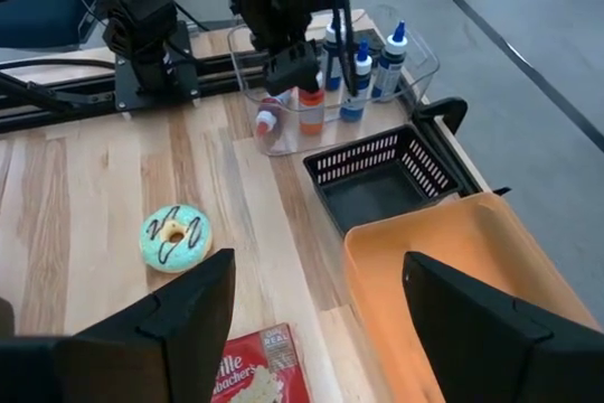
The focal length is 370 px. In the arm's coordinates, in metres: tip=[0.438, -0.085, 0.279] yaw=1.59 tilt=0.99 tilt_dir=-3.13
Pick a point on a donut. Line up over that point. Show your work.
Donut: at (176, 236)
Going straight down, the gripper lands at: (298, 402)
Gap right in the picture ≈ -0.140 m
Gap up in the picture ≈ 0.170 m
Picture right, in the arm's axes = (cos(yaw), sin(yaw)) = (cos(1.59), sin(1.59)) = (-0.019, 1.000)
Picture up, in the arm's axes = (-sin(yaw), cos(yaw)) = (-1.000, -0.019)
Move = gap right × picture right + gap up × picture up = -0.140 × (-0.019, 1.000) + 0.170 × (-1.000, -0.019) = (-0.167, -0.143) m
New position = tip + move = (0.438, -0.085) + (-0.167, -0.143) = (0.271, -0.228) m
Distance to move = √((-0.167)² + (-0.143)²) = 0.220 m
Lined up already (within 0.02 m)? 0.220 ≥ 0.02, so no
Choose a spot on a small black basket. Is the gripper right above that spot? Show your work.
Small black basket: at (381, 177)
Going straight down, the gripper lands at: (298, 402)
Gap right in the picture ≈ 0.118 m
Gap up in the picture ≈ 0.268 m
Picture right, in the arm's axes = (cos(yaw), sin(yaw)) = (cos(1.59), sin(1.59)) = (-0.019, 1.000)
Picture up, in the arm's axes = (-sin(yaw), cos(yaw)) = (-1.000, -0.019)
Move = gap right × picture right + gap up × picture up = 0.118 × (-0.019, 1.000) + 0.268 × (-1.000, -0.019) = (-0.270, 0.113) m
New position = tip + move = (0.438, -0.085) + (-0.270, 0.113) = (0.168, 0.028) m
Distance to move = √((-0.270)² + 0.113²) = 0.293 m
Lined up (within 0.02 m)? 0.293 ≥ 0.02, so no
